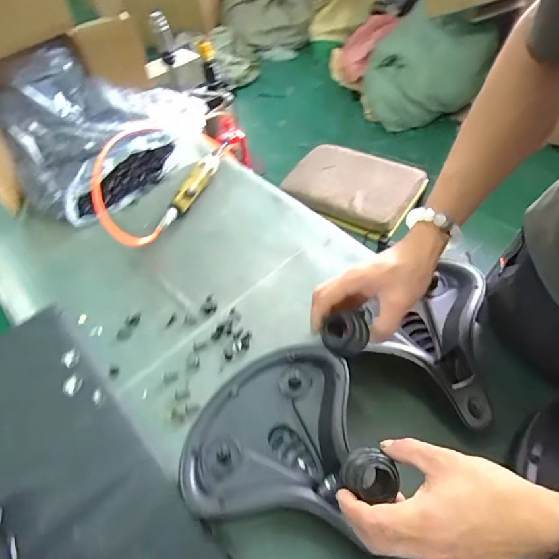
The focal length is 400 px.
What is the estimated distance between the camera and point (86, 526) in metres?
0.481

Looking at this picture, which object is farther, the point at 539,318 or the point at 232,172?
the point at 232,172

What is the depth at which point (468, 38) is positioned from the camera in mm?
1940

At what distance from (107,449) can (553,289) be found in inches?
22.85

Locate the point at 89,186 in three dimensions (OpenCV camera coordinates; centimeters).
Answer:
(-39.6, -19.4, 84.6)

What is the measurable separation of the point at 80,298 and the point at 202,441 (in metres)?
0.374

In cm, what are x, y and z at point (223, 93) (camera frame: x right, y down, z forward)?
(-17.8, -59.5, 129.4)

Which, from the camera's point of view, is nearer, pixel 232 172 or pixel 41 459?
pixel 41 459

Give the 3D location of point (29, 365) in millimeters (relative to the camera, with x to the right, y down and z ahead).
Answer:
(-367, 127, 595)

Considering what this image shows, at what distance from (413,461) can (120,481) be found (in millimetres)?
375

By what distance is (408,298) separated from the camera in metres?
0.401

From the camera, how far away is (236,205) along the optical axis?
2.716 feet

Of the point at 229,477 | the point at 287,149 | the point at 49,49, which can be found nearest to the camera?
the point at 229,477

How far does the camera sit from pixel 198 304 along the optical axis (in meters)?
0.672

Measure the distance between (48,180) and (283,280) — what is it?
1.788 feet

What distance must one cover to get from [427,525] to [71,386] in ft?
1.658

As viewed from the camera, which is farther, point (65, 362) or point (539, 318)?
point (65, 362)

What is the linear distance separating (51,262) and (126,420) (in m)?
0.392

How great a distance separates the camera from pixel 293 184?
3.722ft

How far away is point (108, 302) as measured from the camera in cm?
69.5

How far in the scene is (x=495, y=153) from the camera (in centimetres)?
40.2

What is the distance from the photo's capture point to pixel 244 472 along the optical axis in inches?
18.70

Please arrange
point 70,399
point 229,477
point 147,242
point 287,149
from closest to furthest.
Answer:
point 229,477 → point 70,399 → point 147,242 → point 287,149
